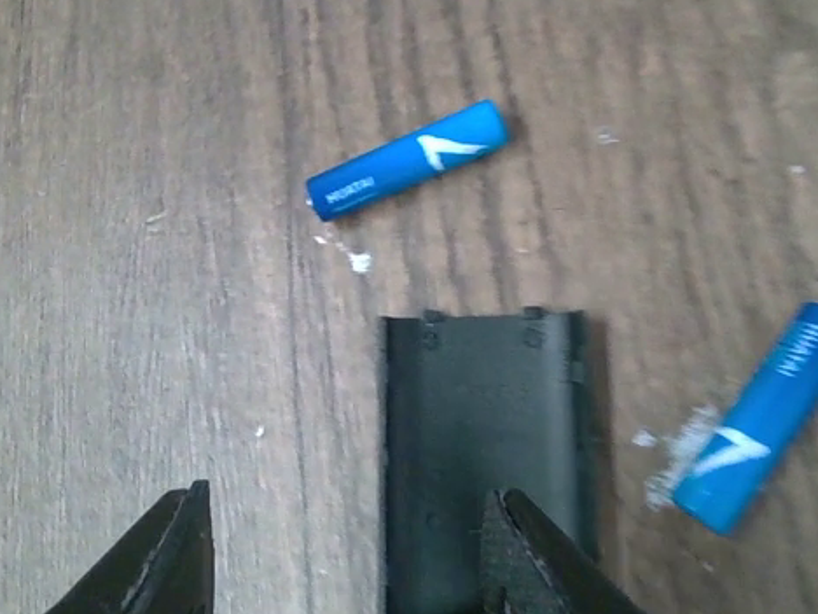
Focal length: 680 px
Centring the blue battery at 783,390 horizontally in the photo means moving it to the left.
On the horizontal axis of the image, the small black cover at 485,394 is positioned relative to the gripper on the right.
